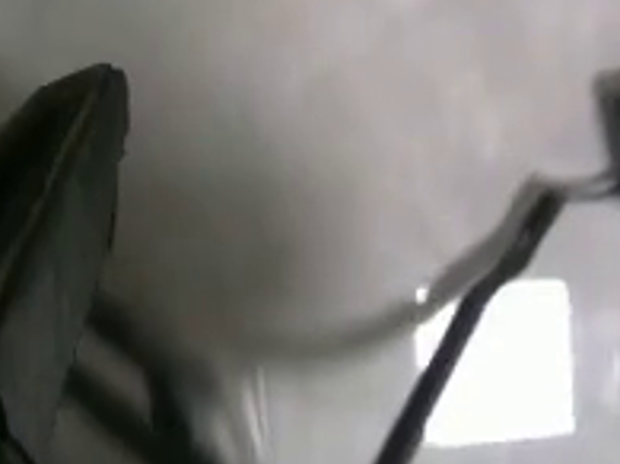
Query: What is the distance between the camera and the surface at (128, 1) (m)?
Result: 0.795 metres
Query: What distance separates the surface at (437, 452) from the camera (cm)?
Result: 85.0 centimetres
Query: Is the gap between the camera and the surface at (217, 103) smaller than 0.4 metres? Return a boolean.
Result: false
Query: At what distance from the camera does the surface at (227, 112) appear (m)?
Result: 0.807 metres
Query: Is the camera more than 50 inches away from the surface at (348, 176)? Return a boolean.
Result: false
